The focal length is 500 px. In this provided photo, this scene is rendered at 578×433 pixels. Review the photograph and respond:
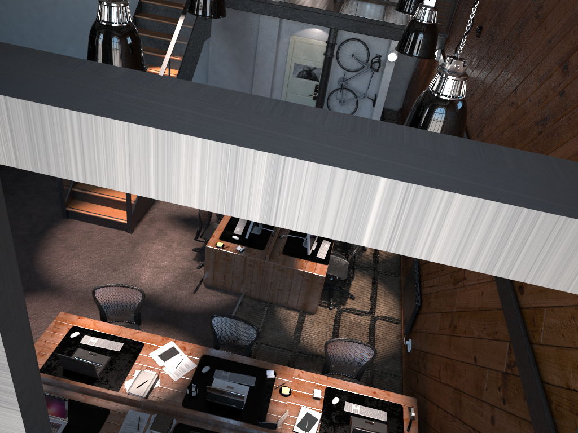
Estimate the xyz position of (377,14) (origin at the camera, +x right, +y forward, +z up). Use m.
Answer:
(1.66, 9.42, 3.80)

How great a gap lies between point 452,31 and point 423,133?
964 cm

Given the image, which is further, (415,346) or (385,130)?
(415,346)

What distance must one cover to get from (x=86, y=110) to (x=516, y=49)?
554 cm

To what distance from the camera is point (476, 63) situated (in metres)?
6.63

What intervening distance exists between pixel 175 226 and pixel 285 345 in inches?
120

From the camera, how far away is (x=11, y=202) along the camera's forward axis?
27.8 ft

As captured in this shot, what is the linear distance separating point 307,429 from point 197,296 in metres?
2.95

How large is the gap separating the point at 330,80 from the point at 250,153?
11.7m

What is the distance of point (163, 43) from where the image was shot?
29.9 ft

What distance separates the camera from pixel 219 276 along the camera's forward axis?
734cm

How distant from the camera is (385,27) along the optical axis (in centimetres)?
960

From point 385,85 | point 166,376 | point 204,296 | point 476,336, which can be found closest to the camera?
point 476,336

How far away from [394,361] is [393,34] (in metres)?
6.20

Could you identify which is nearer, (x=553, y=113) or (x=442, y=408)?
(x=553, y=113)

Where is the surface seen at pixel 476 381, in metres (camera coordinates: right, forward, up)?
(1.55, 4.14, -1.37)

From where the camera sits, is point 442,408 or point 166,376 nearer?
point 442,408

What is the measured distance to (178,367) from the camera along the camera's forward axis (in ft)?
17.4

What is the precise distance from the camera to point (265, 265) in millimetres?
7044

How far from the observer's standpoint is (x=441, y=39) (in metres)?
9.54

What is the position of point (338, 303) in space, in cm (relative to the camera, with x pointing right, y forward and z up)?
(76, 759, -132)

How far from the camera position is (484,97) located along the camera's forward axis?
232 inches

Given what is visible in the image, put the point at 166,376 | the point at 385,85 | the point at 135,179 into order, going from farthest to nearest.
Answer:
the point at 385,85, the point at 166,376, the point at 135,179
